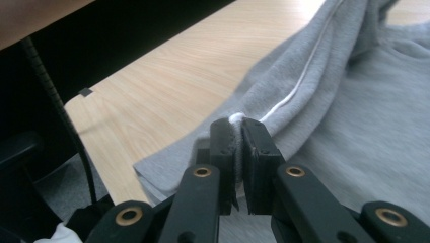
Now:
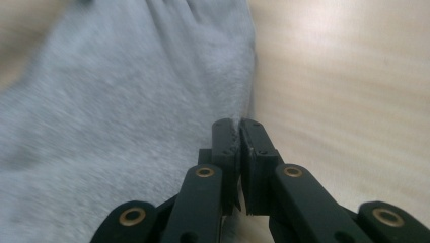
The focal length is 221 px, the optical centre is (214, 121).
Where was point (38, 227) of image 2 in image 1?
[323, 149]
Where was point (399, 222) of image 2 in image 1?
on the gripper
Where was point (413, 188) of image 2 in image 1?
out of view
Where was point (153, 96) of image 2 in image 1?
[388, 88]
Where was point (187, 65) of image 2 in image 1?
[414, 71]
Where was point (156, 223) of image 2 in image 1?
on the gripper
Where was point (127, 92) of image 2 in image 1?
[361, 85]
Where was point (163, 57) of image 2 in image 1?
[387, 66]
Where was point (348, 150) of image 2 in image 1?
out of view
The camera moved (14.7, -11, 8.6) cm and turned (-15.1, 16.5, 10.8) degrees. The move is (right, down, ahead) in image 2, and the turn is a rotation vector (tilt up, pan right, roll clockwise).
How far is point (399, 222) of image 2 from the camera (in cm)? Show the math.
Same point in image 1: it moves with the camera, so can't triangulate
Depth ≈ 5.4 cm
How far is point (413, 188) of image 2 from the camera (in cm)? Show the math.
Same point in image 1: out of view, so can't triangulate
Depth ≈ 11.2 cm
